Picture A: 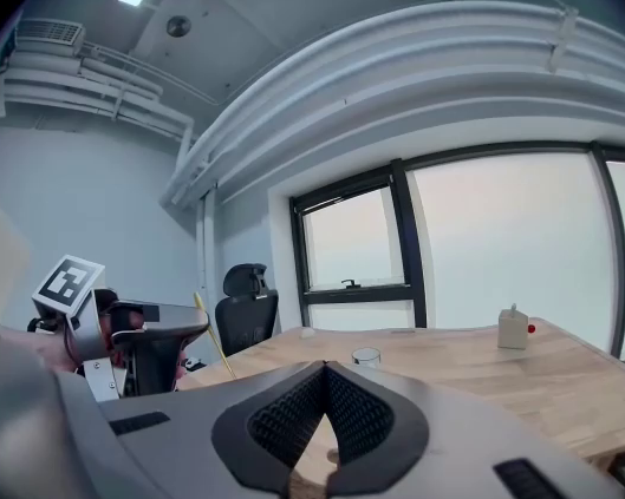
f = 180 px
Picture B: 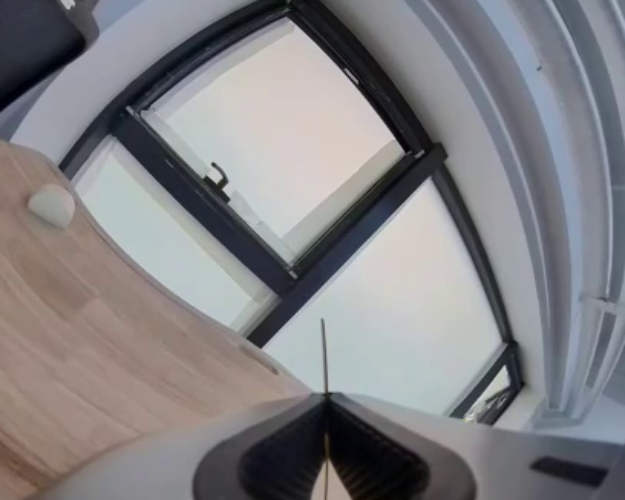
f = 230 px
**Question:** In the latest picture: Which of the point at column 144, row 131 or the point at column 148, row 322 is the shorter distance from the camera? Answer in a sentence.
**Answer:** Comparing how far the point at column 144, row 131 and the point at column 148, row 322 are from the camera, the nearer is the point at column 148, row 322.

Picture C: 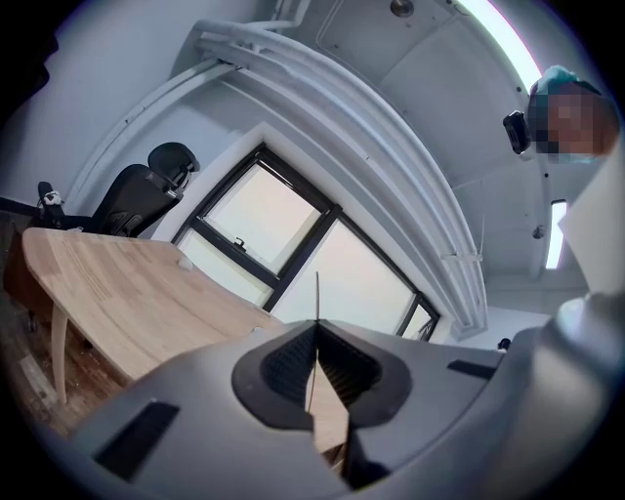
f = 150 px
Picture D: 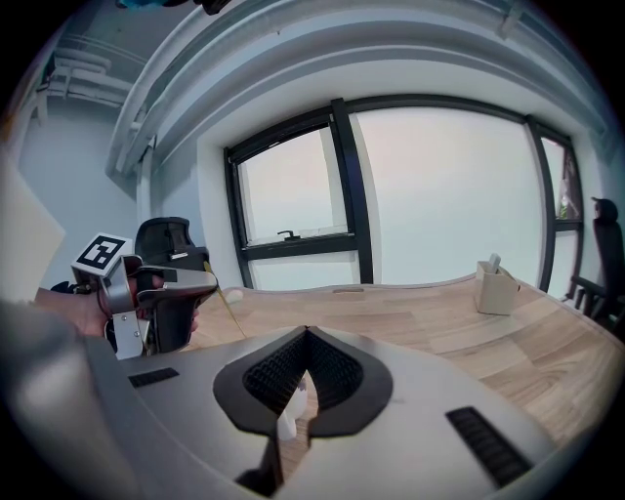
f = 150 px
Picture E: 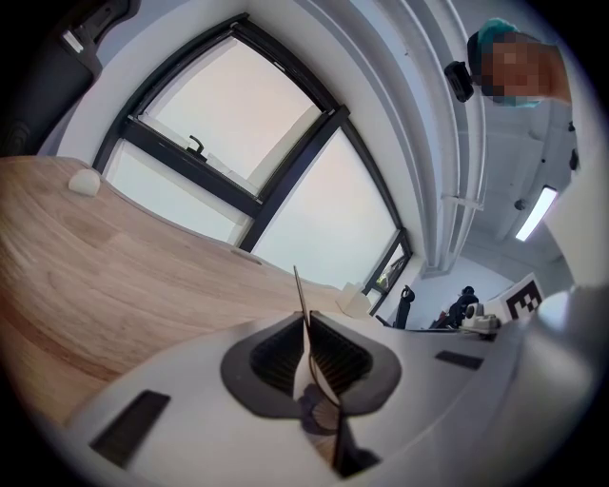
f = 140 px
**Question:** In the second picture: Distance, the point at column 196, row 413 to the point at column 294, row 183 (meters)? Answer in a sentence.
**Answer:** A string stretched from the point at column 196, row 413 to the point at column 294, row 183 would measure 0.76 m.

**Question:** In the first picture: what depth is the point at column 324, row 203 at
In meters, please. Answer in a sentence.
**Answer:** The camera is separated from the point at column 324, row 203 by 1.37 m.

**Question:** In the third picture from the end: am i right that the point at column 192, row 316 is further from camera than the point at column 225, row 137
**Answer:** Nope

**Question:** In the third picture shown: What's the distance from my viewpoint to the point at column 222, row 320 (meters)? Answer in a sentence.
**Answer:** The depth at the point at column 222, row 320 is 0.45 m.

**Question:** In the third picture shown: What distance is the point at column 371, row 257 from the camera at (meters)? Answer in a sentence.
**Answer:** Relative to the camera, the point at column 371, row 257 sits at a depth of 1.51 m.

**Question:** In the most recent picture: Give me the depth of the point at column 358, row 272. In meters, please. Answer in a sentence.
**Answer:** Relative to the camera, the point at column 358, row 272 sits at a depth of 1.59 m.

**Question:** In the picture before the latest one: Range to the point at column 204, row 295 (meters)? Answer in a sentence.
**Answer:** The z-distance from the camera to the point at column 204, row 295 is 0.18 m.

